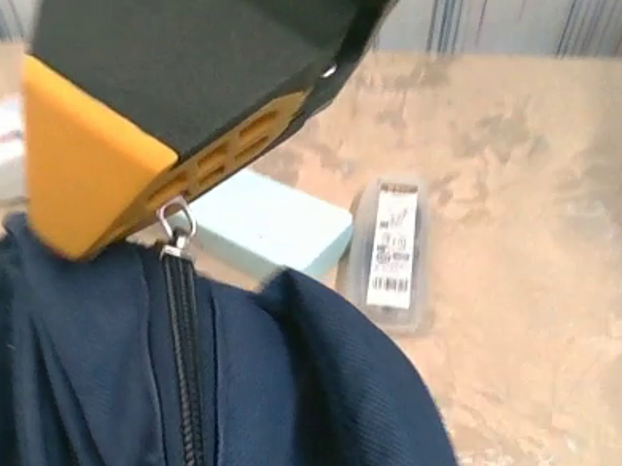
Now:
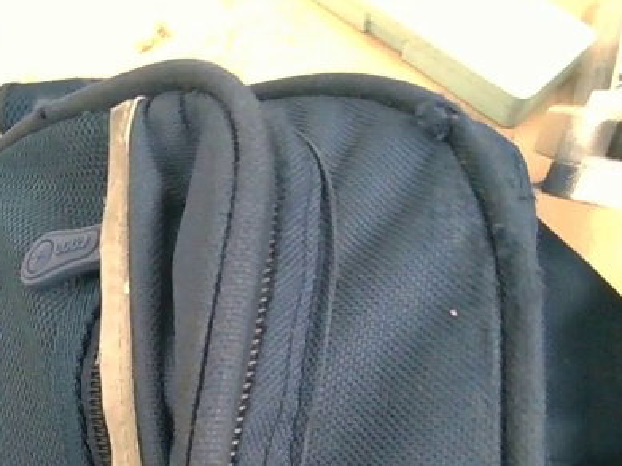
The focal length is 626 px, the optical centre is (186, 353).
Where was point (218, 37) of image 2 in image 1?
hidden
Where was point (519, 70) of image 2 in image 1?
[291, 249]
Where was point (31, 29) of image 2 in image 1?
out of view
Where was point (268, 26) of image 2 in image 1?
hidden
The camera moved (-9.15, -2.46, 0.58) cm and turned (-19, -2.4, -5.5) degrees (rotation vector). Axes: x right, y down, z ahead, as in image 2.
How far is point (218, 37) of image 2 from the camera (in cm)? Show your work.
In image 1: hidden, so can't triangulate
Estimated depth ≈ 41.5 cm
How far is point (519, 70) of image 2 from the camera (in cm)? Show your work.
In image 1: (291, 249)
Lens distortion: small
Without the rotation = (291, 249) rotated by (19, 2.4, 5.5) degrees = (354, 26)
Shift in x = 354 − 519 = -165 px
Pixels from centre = 354 − 186 = 168 px
Depth = (focal length × move right − pixels from centre × move ahead) / shift = (626 × (-9.15) − 168 × 0.58) / (-165) = (-5727.9 − 97.44) / (-165) = -5825.34 / (-165) = 35.3 cm
